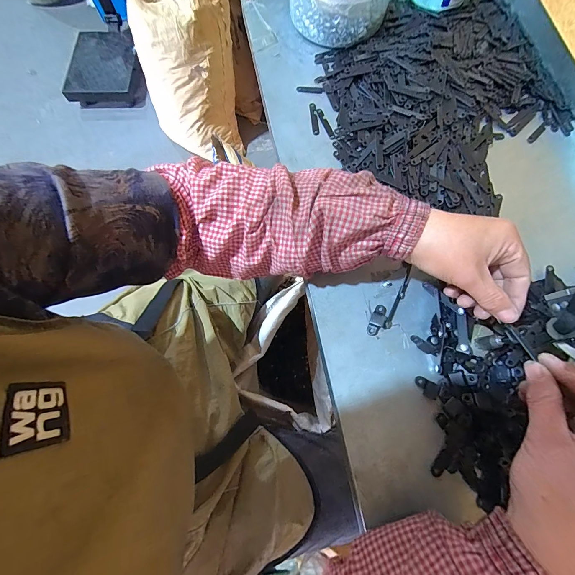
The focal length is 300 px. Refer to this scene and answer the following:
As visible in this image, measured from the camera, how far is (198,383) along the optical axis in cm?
45.0

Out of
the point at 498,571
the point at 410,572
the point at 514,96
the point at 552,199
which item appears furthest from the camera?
the point at 514,96

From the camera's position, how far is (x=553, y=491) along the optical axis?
188 millimetres

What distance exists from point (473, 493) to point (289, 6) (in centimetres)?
63.5

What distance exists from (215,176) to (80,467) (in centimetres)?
24.5

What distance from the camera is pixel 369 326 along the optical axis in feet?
1.039

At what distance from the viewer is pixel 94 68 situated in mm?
1359

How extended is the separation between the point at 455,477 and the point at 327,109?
0.445 m

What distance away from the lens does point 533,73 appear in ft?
1.305

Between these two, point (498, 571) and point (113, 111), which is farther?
point (113, 111)

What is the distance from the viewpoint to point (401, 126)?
37.0 cm

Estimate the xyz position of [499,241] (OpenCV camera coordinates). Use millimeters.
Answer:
(171, -38, 238)

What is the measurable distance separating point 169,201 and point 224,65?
3.709 feet

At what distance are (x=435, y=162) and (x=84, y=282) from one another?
0.384 metres

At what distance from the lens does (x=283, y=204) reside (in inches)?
10.52

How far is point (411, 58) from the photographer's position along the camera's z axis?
39.8cm

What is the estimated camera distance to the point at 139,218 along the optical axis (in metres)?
0.240

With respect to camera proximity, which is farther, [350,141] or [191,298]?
[191,298]

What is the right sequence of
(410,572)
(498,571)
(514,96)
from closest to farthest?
(498,571) < (410,572) < (514,96)

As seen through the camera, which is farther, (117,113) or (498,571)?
(117,113)

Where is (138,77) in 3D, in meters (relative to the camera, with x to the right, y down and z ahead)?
(-0.691, -0.983, 1.393)

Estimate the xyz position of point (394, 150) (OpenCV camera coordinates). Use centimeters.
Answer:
(13.2, -16.9, 36.2)

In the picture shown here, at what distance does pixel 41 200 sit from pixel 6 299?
0.066 meters
